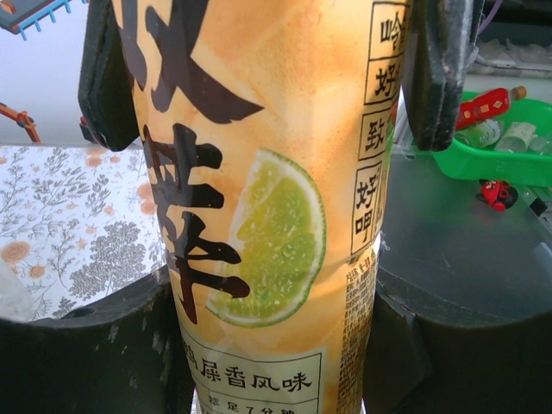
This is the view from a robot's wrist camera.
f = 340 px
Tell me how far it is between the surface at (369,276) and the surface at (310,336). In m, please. about 0.020 metres
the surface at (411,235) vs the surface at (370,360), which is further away the surface at (411,235)
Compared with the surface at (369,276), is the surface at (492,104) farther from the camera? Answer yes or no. yes
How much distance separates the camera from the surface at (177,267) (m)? about 0.076 metres
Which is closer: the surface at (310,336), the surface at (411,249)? the surface at (310,336)
